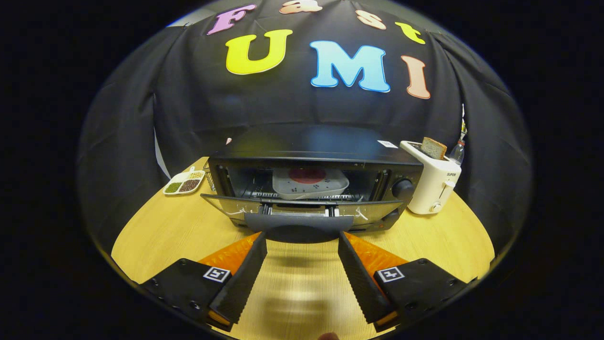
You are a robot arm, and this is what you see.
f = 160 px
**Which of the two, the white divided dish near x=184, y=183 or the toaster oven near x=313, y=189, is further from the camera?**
white divided dish

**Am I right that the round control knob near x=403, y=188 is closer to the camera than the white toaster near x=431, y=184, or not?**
Yes.

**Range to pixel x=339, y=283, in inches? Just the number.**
6.8

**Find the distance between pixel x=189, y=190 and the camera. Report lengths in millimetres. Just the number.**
362

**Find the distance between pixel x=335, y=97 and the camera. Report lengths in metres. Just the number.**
0.596

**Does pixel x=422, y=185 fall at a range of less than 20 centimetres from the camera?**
No.

